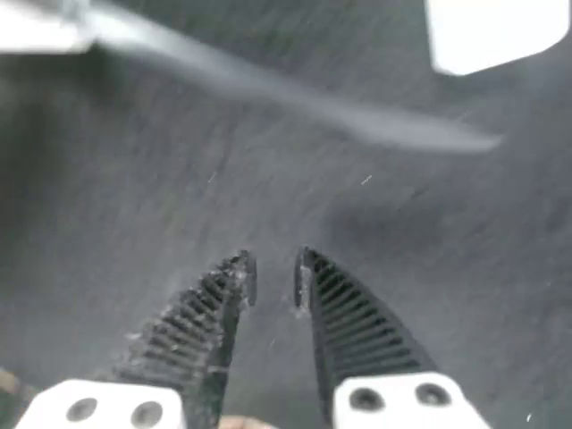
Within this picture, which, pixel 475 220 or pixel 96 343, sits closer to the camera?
pixel 475 220

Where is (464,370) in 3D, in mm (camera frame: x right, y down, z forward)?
(89, 79, 198)

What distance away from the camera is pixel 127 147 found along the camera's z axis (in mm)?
152

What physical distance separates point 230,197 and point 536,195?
0.121 meters

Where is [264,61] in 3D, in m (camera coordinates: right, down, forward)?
(-0.006, -0.051, 0.140)

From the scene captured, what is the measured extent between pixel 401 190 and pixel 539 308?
0.089 metres

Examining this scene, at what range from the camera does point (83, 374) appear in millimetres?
198

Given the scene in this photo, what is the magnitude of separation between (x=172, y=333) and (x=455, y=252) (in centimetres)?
12.6

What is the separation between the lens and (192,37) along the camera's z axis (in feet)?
0.450

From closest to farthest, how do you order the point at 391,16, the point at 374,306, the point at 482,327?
the point at 374,306 → the point at 391,16 → the point at 482,327

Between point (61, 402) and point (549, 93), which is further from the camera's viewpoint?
point (549, 93)

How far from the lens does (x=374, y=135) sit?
15.1 cm

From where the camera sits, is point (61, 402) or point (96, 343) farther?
point (96, 343)

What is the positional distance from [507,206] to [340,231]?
66mm

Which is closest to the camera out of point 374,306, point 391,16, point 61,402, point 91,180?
point 61,402

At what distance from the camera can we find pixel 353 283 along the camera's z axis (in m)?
0.111

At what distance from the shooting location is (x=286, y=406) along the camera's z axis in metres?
0.207

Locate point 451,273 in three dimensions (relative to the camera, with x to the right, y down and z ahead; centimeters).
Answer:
(7.3, 2.8, 17.6)

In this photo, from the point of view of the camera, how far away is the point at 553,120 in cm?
14.9

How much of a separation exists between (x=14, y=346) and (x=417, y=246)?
0.624 feet

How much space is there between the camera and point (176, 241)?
0.169 m

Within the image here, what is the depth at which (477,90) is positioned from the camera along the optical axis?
14.5 centimetres
